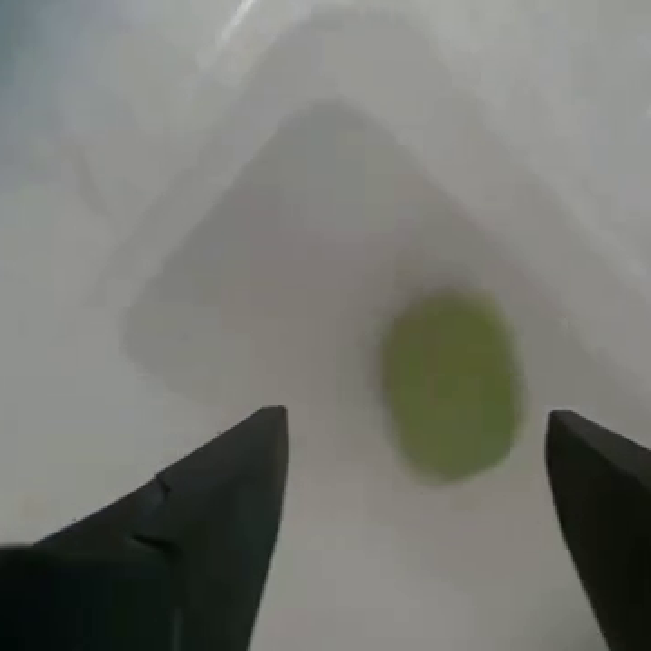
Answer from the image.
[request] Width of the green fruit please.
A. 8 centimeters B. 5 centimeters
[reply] B
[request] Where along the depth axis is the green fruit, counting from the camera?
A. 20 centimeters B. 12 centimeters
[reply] A
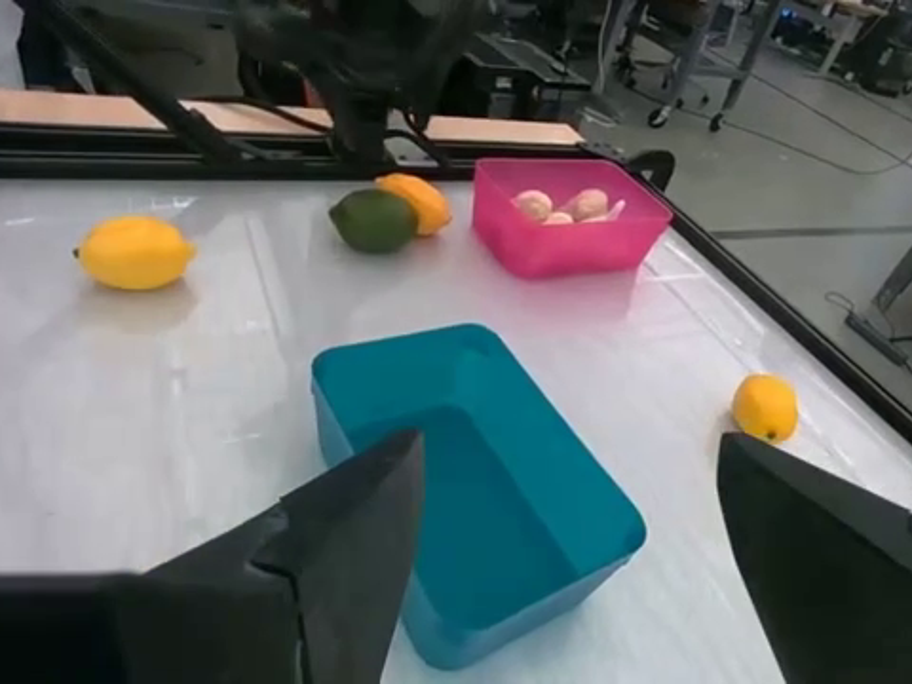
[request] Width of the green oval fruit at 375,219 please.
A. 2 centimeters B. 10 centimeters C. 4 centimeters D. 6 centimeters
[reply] D
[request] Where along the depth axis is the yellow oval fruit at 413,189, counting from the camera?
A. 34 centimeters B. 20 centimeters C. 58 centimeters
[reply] C
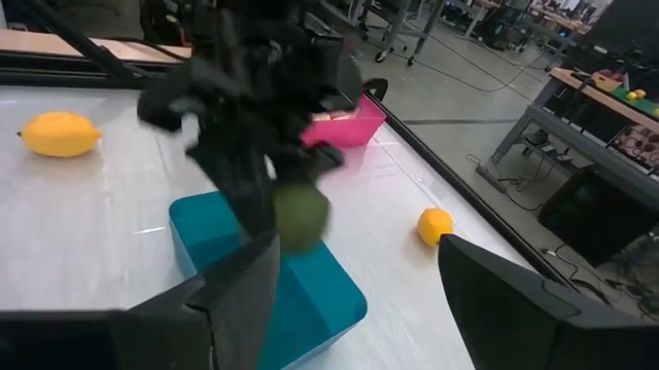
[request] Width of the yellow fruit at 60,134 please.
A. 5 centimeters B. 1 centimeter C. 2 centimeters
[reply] A
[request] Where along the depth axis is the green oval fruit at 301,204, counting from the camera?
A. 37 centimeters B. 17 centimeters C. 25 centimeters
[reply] C
